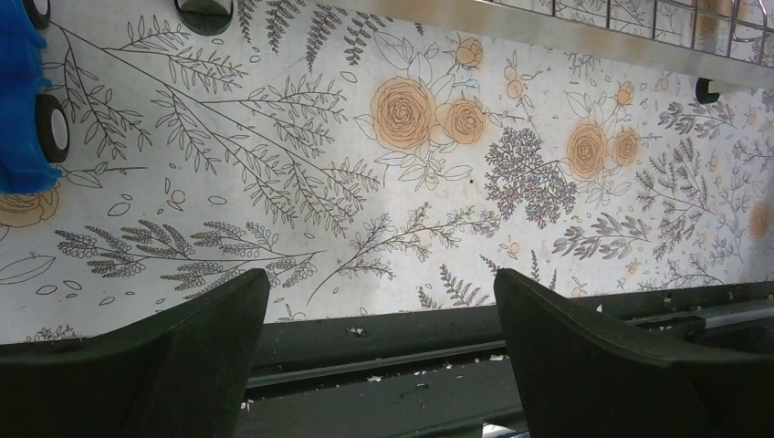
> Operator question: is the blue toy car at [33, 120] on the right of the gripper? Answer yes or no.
No
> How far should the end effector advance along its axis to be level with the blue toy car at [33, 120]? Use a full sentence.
The forward offset of the blue toy car at [33, 120] from the gripper's fingertips along the gripper's pointing direction is 0.027 m.
